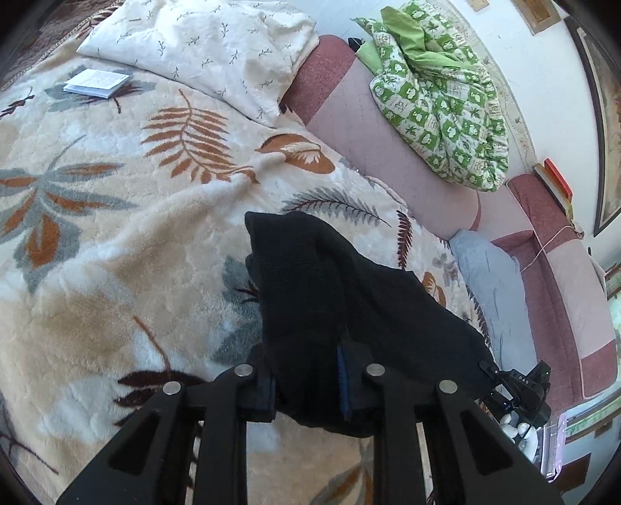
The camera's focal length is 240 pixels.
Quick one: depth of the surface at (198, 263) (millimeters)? 168
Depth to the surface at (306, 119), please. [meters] 0.423
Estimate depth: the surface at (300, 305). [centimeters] 11.7
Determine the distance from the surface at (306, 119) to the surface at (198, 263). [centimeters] 39.1
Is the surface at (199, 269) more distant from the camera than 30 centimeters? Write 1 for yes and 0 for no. 0
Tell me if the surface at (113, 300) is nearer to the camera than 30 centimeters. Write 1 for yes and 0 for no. 1
